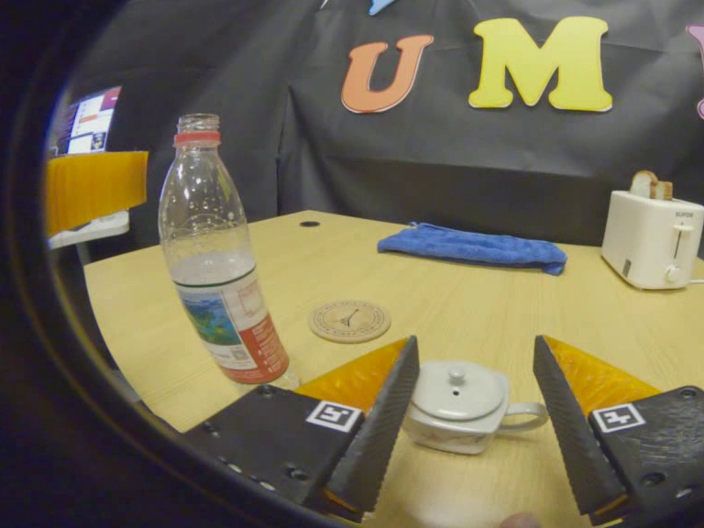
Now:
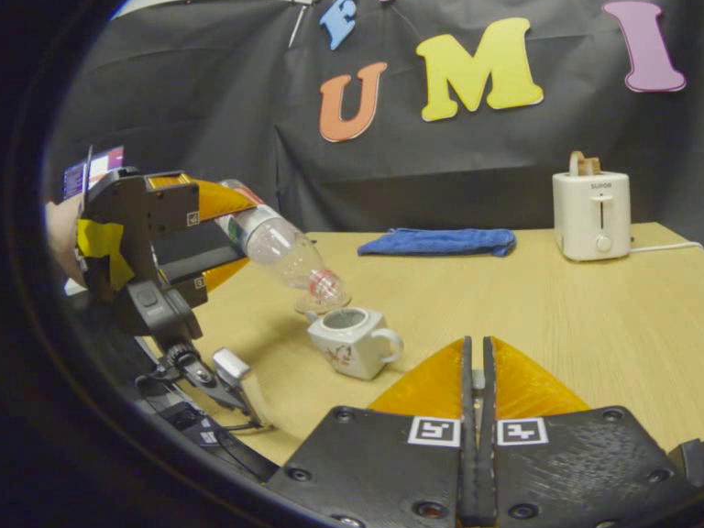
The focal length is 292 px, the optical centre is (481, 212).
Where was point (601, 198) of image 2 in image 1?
[682, 227]
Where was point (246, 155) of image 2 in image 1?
[251, 113]
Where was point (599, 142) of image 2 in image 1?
[661, 164]
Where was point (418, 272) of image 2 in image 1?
[463, 286]
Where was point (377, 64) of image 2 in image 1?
[422, 37]
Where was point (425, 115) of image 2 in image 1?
[473, 101]
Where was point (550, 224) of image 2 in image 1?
[596, 241]
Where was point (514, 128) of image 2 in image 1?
[574, 133]
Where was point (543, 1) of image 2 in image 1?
[620, 8]
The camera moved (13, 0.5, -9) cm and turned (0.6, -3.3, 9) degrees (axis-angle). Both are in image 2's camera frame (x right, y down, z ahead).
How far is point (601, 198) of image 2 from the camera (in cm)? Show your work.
Same point in image 1: (682, 227)
Lens distortion: too large to triangulate
Depth ≈ 43.7 cm
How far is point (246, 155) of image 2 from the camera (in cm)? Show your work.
Same point in image 1: (251, 113)
Lens distortion: too large to triangulate
Depth ≈ 90.5 cm
